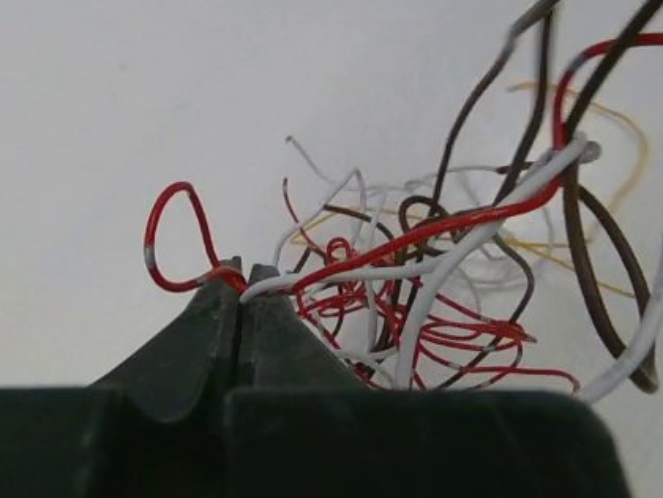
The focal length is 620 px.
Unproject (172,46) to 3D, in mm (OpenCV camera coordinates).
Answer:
(-89, -114, 335)

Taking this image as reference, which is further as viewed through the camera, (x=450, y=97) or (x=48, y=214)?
(x=48, y=214)

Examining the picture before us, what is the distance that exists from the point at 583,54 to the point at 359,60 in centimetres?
10.3

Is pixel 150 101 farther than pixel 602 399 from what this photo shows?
Yes

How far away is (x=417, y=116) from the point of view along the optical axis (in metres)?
0.297

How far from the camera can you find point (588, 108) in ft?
0.904

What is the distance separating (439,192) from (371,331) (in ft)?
0.227

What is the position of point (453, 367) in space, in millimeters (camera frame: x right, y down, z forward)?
(49, 48, 260)

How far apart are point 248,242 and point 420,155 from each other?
9.1 centimetres

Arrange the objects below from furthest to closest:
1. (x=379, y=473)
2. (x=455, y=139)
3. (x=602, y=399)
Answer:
1. (x=455, y=139)
2. (x=602, y=399)
3. (x=379, y=473)

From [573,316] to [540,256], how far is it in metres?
0.027

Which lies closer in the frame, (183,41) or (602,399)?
(602,399)

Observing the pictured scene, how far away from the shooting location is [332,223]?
0.290 m

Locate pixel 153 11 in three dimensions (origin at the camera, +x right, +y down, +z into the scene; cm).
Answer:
(-10.3, -13.8, 34.4)

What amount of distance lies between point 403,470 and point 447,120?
0.904ft

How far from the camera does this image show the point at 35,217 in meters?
0.323

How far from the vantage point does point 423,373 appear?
0.266m

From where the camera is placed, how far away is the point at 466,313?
0.266 m

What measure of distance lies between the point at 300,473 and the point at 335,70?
11.72 inches

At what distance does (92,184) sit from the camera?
1.056 ft

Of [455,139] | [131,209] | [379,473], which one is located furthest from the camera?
[131,209]

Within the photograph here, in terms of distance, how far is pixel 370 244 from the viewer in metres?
0.283

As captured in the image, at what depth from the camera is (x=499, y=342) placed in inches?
10.39
